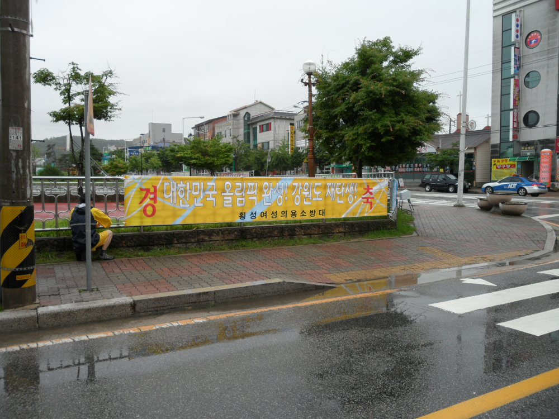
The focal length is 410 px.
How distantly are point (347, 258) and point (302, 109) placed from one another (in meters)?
58.1

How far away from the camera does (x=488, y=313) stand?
5.53 m

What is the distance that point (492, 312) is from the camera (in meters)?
5.57

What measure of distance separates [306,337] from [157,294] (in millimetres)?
2311

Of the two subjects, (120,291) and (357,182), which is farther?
(357,182)

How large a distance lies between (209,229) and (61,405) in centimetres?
598

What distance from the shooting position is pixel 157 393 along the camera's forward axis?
11.2ft

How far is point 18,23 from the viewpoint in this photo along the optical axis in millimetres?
5070

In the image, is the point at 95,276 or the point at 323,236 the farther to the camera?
the point at 323,236

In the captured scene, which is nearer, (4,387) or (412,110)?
(4,387)

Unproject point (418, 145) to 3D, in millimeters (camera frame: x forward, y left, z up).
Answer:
(14492, -4879, 2239)

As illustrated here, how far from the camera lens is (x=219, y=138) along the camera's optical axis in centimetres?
4191

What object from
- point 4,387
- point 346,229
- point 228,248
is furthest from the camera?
point 346,229

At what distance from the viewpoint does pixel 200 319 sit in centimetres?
531

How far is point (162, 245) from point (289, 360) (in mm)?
5304

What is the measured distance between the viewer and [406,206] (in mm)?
18859

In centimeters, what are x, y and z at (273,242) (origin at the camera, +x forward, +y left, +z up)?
(984, 15, -78)

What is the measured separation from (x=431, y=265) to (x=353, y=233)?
2754mm

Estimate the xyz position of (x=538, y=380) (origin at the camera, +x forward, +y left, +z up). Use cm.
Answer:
(362, -226, -149)

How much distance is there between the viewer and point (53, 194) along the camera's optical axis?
7730 mm

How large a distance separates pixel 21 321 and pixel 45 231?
10.7ft

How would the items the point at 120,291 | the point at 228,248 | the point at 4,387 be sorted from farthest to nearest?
1. the point at 228,248
2. the point at 120,291
3. the point at 4,387

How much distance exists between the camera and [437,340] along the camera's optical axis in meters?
4.55
